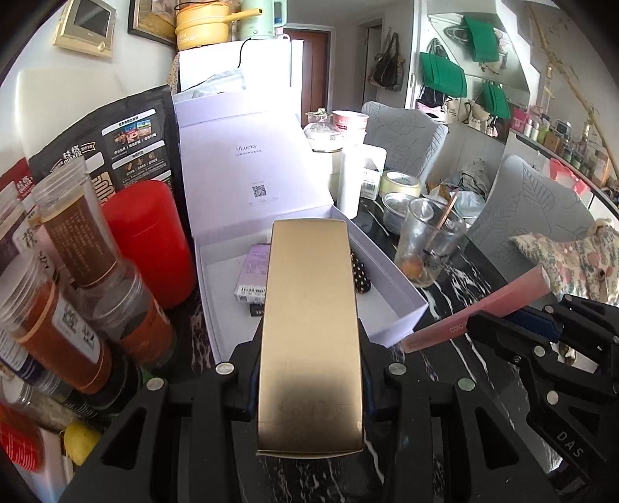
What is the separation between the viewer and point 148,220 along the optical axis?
20.0cm

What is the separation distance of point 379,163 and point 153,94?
17.56 inches

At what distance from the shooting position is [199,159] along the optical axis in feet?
1.062

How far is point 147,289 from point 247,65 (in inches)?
36.04

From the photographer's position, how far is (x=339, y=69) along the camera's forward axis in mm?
2505

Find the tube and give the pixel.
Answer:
(481, 305)

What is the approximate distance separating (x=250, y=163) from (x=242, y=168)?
1.6 cm

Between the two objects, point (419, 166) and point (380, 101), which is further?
point (380, 101)

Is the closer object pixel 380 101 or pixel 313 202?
pixel 313 202

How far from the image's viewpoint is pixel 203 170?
321 mm

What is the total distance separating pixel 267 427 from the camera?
64mm

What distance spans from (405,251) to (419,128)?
0.539 m

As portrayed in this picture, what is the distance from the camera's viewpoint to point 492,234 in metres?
0.487

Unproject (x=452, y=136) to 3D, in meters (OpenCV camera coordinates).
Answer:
(1.336, -1.171, 1.683)

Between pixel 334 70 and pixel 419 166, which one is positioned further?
pixel 334 70

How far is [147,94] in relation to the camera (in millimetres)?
213

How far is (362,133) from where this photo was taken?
0.487 m

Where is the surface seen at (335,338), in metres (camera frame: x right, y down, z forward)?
(0.010, 0.027, 0.081)
